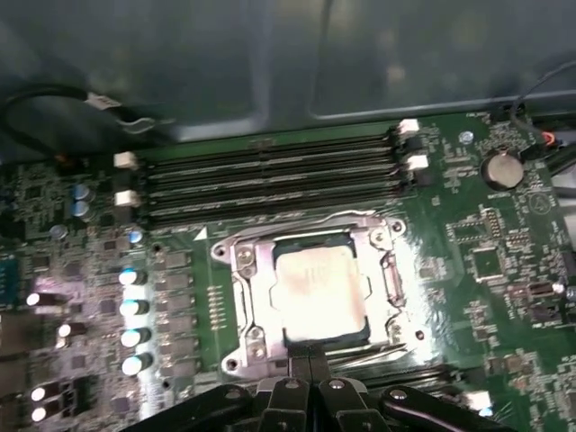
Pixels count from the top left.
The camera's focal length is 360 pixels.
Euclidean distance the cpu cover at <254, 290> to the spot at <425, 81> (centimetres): 13
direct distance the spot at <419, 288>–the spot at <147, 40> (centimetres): 17
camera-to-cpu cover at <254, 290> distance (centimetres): 18
